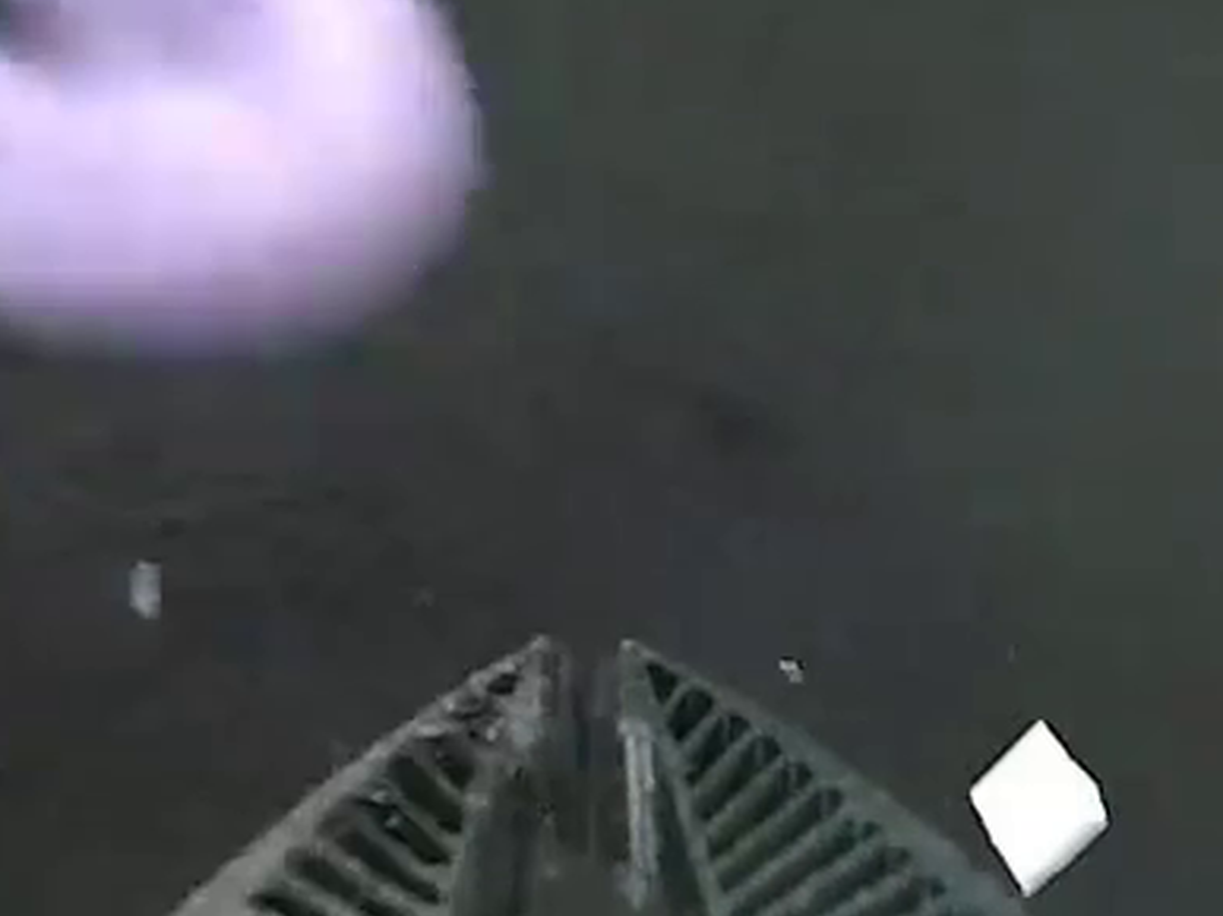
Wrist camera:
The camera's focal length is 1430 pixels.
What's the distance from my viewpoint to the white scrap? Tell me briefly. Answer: Close to 0.285 meters.
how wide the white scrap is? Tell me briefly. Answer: Just about 0.025 meters.
